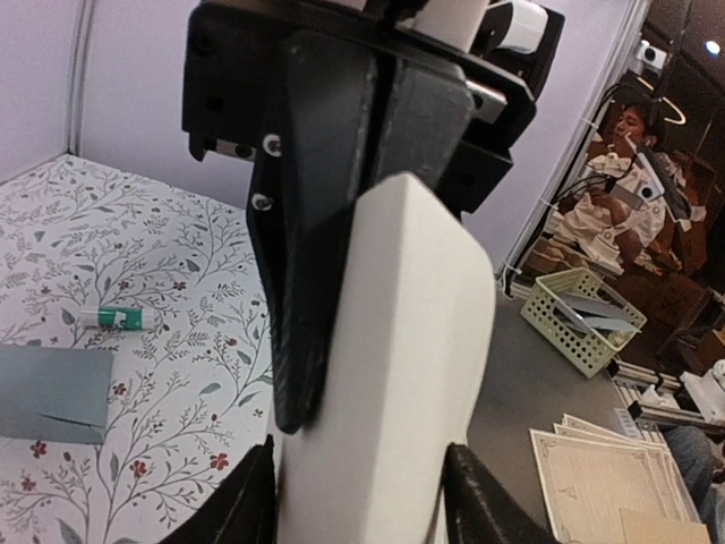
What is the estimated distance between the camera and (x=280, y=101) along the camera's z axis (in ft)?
0.244

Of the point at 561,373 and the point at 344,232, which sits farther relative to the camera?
the point at 561,373

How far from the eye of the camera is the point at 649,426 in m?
0.525

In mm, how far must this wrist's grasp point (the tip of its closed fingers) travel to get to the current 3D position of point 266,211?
73

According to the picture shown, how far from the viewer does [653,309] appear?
3.190 metres

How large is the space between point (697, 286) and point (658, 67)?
158.07 inches

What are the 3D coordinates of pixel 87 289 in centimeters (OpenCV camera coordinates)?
(-33.7, 2.9, 40.0)

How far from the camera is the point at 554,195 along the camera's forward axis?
0.691 metres

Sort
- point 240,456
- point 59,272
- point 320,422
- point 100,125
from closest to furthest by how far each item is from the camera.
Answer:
point 320,422, point 240,456, point 59,272, point 100,125

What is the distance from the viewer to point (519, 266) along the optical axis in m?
0.774

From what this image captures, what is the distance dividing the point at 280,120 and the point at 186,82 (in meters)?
0.041

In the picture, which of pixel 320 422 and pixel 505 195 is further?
pixel 505 195

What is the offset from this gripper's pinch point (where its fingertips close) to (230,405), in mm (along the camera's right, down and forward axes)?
(-129, 86, 261)

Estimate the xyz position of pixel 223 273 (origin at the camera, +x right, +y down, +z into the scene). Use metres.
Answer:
(-0.191, 0.010, 0.523)

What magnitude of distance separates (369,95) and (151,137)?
0.797 metres

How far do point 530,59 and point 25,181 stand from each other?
2.703 feet

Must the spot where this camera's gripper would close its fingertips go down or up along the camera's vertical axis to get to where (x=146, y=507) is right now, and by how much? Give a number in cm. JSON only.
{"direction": "down", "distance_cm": 14.2}

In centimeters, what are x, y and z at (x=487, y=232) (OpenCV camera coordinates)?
(26.0, -6.8, 75.0)

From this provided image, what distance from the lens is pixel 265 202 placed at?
10.4 cm

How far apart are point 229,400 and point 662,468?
0.658 m

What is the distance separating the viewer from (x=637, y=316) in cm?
71.0

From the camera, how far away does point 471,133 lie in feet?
0.362

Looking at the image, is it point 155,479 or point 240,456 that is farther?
point 240,456

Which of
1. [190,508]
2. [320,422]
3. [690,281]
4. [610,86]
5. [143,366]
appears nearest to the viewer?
[320,422]

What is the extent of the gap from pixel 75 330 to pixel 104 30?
64.7 cm

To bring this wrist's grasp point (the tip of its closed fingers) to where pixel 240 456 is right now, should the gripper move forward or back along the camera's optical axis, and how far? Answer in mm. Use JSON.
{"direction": "forward", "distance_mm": 219}

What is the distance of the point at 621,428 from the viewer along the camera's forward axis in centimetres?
50.1
